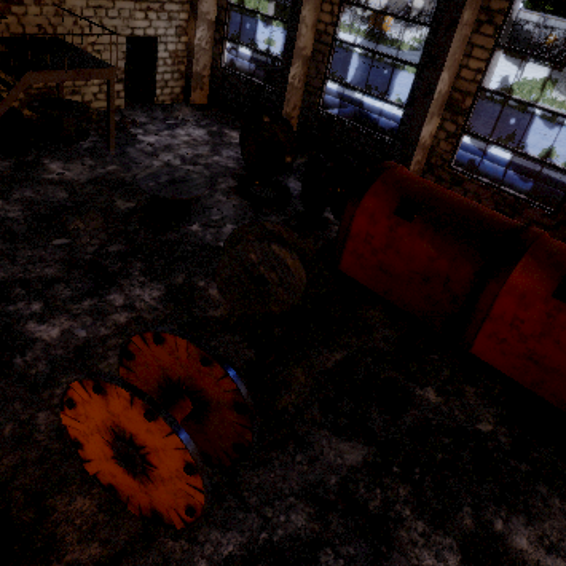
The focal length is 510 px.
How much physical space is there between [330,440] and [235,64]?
1823cm

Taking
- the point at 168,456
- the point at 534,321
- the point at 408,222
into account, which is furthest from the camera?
the point at 408,222

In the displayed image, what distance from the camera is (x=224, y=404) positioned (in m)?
5.73

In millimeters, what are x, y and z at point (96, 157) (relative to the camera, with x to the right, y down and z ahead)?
(-4903, -3314, 13159)

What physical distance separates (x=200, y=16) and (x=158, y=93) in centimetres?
284

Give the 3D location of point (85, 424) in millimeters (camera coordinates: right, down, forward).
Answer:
(-2135, 1517, 5539)

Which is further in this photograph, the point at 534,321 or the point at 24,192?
the point at 24,192

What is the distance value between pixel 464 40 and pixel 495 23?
701mm

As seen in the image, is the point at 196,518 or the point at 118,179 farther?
the point at 118,179

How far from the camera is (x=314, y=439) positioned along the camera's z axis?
7181mm

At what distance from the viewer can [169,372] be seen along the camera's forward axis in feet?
19.5

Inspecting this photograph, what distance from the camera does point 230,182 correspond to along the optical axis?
43.8 ft

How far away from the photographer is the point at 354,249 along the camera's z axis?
10.2m

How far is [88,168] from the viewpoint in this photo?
495 inches

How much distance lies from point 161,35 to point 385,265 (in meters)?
11.5

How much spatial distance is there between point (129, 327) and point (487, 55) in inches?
391

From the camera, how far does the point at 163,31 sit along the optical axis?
16.1m

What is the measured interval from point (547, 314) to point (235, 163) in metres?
9.28

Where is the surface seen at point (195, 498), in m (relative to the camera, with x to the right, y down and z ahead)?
(-0.87, 2.10, 5.11)

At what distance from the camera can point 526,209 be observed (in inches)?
481

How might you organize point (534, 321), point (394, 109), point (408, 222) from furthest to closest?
point (394, 109)
point (408, 222)
point (534, 321)

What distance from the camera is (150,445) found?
509cm

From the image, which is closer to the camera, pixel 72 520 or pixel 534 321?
pixel 72 520
